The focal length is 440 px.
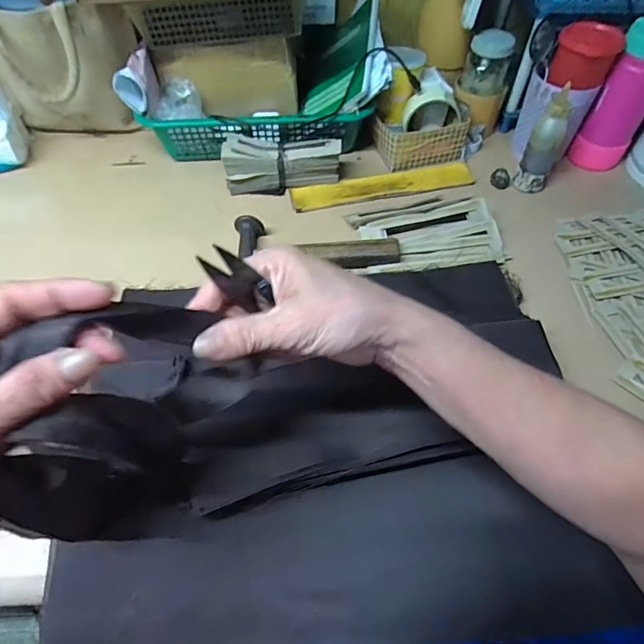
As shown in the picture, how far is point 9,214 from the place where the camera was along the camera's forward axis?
0.663m

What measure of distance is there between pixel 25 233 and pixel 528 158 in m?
0.738

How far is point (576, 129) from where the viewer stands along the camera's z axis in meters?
0.658

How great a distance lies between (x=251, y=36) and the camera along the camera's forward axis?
61.0cm

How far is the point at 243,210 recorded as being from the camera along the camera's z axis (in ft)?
2.054

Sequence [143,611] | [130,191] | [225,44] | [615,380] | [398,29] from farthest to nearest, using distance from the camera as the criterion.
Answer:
[398,29], [130,191], [225,44], [615,380], [143,611]

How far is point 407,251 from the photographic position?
55.5cm

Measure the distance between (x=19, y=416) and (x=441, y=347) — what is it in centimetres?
21.1

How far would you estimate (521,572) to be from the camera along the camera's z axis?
1.097 feet

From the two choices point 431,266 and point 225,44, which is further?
point 225,44

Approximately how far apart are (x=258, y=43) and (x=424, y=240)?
14.42 inches

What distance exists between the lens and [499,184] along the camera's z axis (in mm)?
650

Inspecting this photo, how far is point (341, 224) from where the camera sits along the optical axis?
0.594 metres

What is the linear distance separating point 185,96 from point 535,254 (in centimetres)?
54.1

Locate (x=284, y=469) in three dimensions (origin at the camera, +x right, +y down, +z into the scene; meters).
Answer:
(-0.031, 0.124, 0.369)

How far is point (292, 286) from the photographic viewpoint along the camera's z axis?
0.248 meters

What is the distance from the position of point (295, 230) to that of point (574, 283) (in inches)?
14.31

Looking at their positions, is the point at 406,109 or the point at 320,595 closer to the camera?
the point at 320,595

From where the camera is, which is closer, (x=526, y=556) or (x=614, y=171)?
(x=526, y=556)

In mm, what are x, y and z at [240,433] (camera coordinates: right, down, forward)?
(-69, 94, 369)

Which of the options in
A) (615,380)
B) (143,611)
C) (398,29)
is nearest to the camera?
(143,611)

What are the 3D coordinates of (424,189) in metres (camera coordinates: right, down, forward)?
(0.154, -0.199, 0.658)

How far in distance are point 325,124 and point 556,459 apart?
21.50 inches
